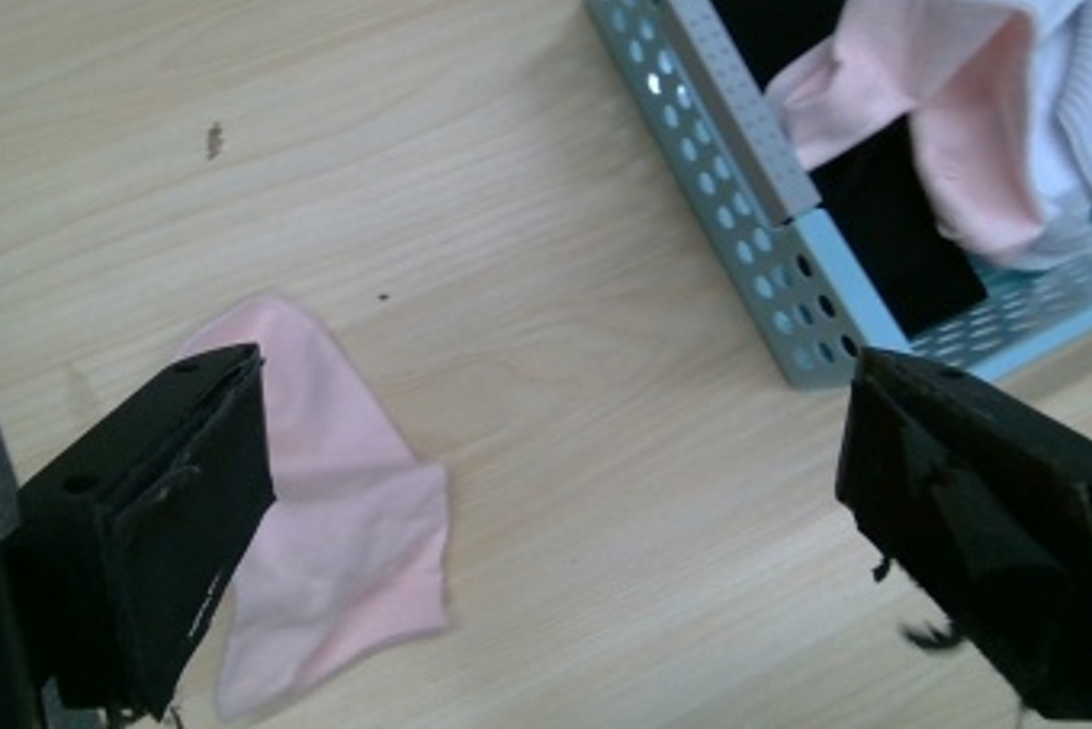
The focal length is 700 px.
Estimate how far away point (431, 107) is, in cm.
28.8
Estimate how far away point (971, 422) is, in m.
0.072
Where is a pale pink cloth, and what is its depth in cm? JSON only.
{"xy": [335, 550], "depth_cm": 25.7}
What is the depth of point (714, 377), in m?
0.279
